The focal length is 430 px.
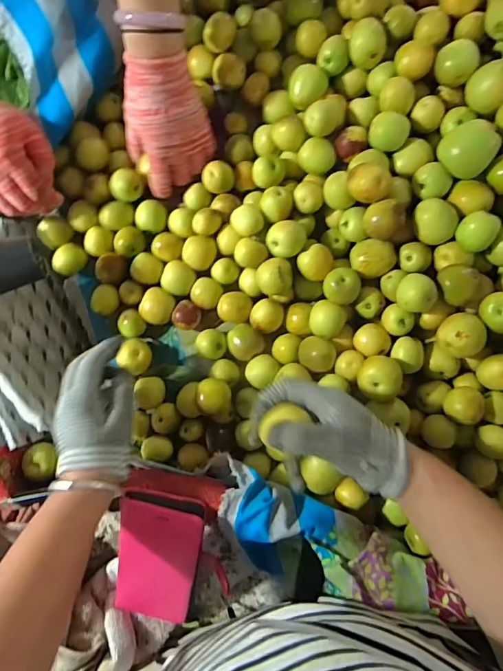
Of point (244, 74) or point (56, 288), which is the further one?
point (56, 288)

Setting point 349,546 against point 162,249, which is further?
point 162,249

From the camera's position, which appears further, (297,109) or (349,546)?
(297,109)

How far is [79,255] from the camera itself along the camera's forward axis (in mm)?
504

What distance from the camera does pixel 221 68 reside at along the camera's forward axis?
485mm

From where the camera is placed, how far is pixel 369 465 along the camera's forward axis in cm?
32.7

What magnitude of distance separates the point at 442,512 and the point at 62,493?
30.4 centimetres

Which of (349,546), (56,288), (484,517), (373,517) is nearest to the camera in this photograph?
(484,517)

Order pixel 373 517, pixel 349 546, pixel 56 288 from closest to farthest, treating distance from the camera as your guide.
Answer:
pixel 349 546 < pixel 373 517 < pixel 56 288

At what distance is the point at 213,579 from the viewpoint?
491 mm

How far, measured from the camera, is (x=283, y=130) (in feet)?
1.49

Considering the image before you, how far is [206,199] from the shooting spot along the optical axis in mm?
494

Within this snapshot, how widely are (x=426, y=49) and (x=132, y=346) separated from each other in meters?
0.43

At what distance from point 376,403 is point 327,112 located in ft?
0.97

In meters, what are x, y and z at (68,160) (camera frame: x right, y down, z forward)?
(-0.213, -0.203, 0.496)

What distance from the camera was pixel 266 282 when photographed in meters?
0.45

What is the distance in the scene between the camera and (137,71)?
41.7cm

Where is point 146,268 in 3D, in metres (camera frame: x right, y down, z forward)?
(-0.121, -0.077, 0.489)

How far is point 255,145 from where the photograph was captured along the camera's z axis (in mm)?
491

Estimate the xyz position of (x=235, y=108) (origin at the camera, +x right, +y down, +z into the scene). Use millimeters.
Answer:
(-19, -267, 501)

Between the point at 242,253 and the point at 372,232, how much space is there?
0.448 ft

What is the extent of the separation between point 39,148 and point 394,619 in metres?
0.56

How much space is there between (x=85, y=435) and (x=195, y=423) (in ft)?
0.44
